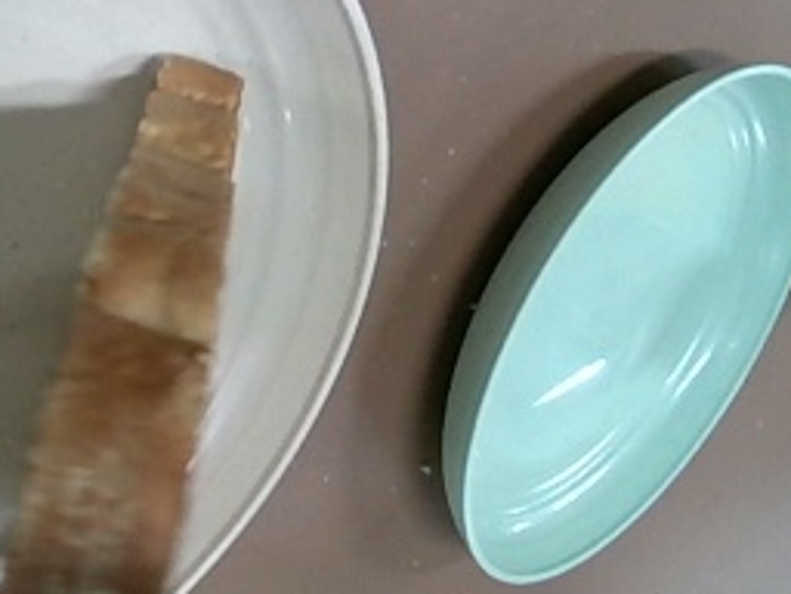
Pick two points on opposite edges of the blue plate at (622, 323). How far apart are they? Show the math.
Physical size ≈ 19.6 cm
Edges: (479, 559), (775, 66)
Size in pixels = √((775 − 479)² + (559 − 66)²) = 575 px
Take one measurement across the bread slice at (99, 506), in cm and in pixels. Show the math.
Physical size ≈ 1.9 cm
Edges: (25, 487), (178, 527)
Size in pixels = √((178 − 25)² + (527 − 487)²) = 158 px
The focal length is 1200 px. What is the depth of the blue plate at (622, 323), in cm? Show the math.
Depth = focal length × physical size / size in pixels = 1200 × 19.6 / 575 = 40.9 cm
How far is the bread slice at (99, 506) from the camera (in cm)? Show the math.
Depth = focal length × physical size / size in pixels = 1200 × 1.9 / 158 = 14.4 cm
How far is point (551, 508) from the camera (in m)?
0.461
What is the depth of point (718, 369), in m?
0.498
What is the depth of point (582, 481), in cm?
47.5
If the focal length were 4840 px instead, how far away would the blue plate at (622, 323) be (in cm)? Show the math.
Depth = focal length × physical size / size in pixels = 4840 × 19.6 / 575 = 165.0 cm
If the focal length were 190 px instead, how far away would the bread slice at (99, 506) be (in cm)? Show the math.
Depth = focal length × physical size / size in pixels = 190 × 1.9 / 158 = 2.3 cm
